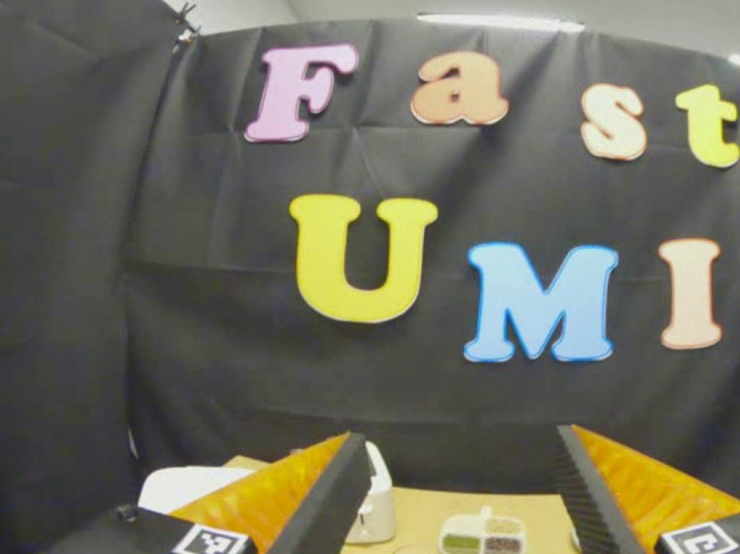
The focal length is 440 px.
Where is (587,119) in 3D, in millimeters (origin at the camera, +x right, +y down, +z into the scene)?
(536, -456, 902)

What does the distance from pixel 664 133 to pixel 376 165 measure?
76.5cm

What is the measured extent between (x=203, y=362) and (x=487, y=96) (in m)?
1.106

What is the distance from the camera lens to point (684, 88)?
2.666ft

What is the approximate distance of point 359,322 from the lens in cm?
102.5

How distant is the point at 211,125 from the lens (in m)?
1.152

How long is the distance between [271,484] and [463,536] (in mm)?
793

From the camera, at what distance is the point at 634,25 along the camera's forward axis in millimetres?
1958

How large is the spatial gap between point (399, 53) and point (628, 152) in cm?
70.5

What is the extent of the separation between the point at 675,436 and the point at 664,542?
0.958m

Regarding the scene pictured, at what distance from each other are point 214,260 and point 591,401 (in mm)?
1050

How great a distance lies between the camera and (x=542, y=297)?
934mm

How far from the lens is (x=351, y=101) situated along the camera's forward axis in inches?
41.87

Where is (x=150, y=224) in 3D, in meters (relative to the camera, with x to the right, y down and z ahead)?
(-0.670, -0.160, 1.148)

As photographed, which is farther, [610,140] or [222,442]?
[222,442]

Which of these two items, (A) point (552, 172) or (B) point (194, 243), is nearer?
(A) point (552, 172)

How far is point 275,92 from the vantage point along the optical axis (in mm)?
1119

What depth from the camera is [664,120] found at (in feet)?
2.750

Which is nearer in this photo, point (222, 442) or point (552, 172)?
point (552, 172)

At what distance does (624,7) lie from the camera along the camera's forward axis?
72.63 inches

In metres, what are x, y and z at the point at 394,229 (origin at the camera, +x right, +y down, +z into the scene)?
(0.055, -0.127, 1.000)
